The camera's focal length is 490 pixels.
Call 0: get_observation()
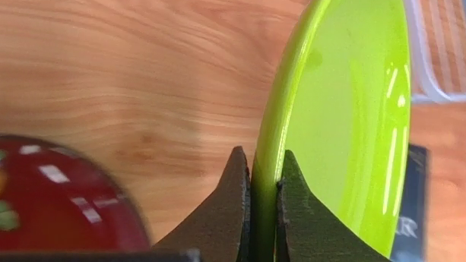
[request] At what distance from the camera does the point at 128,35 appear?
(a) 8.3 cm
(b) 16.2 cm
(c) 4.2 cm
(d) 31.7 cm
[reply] d
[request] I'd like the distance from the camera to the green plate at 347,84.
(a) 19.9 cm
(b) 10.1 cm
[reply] a
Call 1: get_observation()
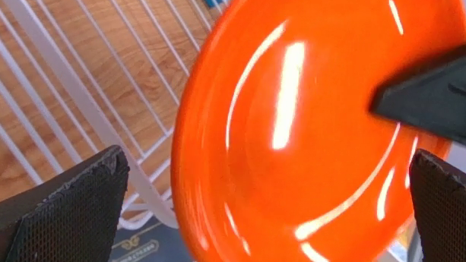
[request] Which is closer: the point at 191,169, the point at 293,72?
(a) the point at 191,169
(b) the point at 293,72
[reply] a
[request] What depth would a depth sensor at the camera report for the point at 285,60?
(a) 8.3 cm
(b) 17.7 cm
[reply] b
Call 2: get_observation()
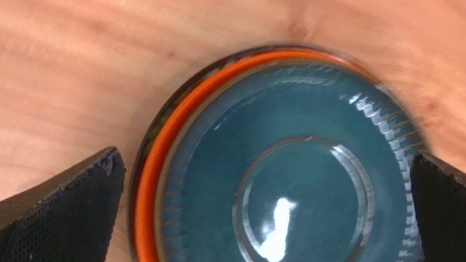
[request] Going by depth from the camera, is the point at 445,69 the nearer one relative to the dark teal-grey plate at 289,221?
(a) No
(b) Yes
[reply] a
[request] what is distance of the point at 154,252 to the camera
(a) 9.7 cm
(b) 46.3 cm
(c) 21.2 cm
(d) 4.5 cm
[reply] c
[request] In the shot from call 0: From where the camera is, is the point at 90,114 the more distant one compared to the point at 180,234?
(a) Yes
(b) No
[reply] a
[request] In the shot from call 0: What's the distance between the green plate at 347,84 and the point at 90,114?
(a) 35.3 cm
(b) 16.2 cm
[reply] b
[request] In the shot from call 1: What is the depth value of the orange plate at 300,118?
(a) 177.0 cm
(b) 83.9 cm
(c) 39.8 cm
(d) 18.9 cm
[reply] d
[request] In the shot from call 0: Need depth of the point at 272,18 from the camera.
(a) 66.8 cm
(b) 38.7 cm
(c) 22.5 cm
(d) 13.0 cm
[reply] b
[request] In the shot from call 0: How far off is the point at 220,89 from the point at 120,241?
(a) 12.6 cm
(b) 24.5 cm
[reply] a
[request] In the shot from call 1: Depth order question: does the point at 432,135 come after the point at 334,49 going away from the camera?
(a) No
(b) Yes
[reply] b
